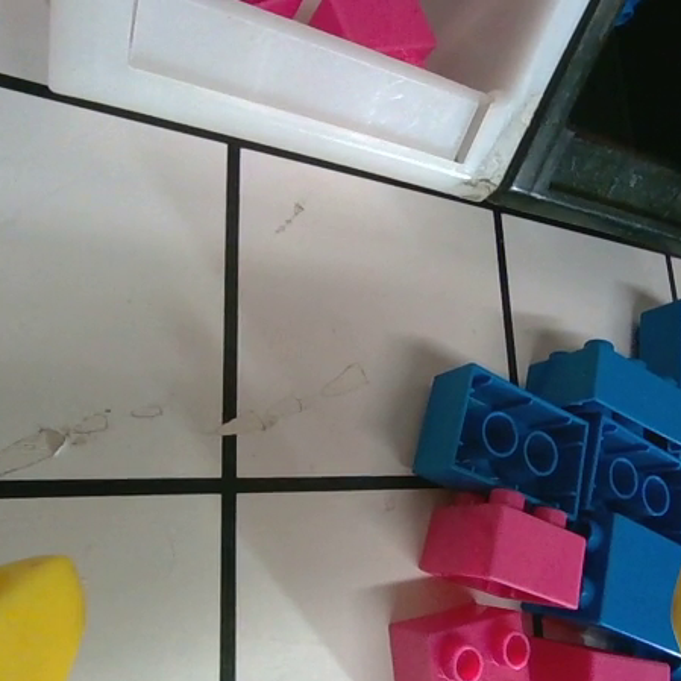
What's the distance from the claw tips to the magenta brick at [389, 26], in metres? About 0.151m
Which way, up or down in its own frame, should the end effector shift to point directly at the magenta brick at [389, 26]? Up
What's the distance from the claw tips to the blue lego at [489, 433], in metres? About 0.091m
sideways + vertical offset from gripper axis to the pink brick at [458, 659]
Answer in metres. Right 0.022m; down 0.062m
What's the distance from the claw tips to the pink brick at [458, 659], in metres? About 0.074m
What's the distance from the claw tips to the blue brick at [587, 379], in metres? About 0.117m
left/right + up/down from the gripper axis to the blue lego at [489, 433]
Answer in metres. Right 0.034m; down 0.024m
